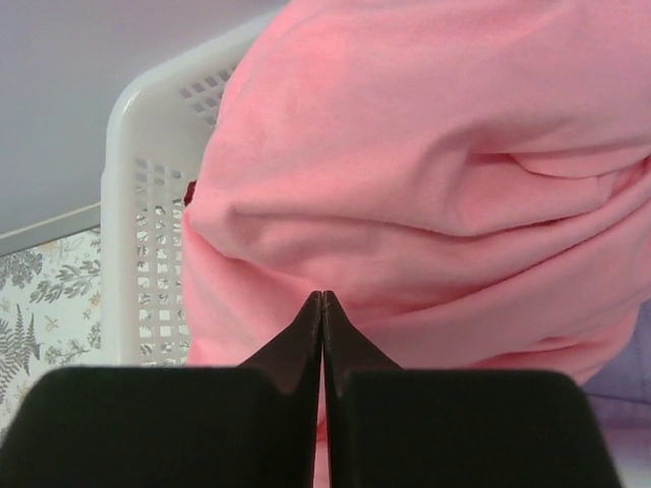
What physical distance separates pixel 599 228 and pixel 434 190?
6.5 cm

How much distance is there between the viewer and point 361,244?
15.0 centimetres

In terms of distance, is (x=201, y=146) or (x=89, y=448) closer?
(x=89, y=448)

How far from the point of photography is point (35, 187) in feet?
1.26

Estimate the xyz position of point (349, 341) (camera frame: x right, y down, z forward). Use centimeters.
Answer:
(0.6, 2.2, 9.5)

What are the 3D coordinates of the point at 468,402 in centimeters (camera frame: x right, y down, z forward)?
(1.2, 1.2, 3.2)

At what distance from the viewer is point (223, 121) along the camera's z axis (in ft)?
0.57

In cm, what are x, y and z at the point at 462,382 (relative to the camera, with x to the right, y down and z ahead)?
(1.1, 1.1, 3.3)

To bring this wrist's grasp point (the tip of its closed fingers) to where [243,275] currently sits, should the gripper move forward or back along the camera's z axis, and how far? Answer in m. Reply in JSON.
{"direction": "forward", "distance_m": 0.025}

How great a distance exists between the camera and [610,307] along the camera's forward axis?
0.500 ft

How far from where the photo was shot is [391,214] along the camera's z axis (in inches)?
5.10

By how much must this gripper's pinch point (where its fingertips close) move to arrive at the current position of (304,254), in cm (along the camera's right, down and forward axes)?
(-0.7, -1.7, 1.0)

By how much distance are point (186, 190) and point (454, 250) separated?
0.21 meters

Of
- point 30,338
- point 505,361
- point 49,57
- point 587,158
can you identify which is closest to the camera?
point 587,158

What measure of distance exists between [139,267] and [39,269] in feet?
0.79

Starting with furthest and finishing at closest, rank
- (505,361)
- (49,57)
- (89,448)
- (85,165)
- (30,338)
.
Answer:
(30,338), (85,165), (49,57), (505,361), (89,448)

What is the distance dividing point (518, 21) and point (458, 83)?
2.8cm

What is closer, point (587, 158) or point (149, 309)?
point (587, 158)

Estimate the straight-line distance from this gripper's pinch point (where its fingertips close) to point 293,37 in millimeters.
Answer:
108

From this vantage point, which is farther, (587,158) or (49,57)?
(49,57)

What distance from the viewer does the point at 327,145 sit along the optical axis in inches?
5.46

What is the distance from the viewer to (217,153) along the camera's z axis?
0.16 metres

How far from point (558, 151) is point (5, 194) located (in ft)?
1.55

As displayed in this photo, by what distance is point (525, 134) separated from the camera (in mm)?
128

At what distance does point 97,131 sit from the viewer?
31.4 cm

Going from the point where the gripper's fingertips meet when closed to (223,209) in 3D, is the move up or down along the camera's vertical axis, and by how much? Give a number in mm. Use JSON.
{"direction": "up", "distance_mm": 33}

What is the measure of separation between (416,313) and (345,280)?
0.03m
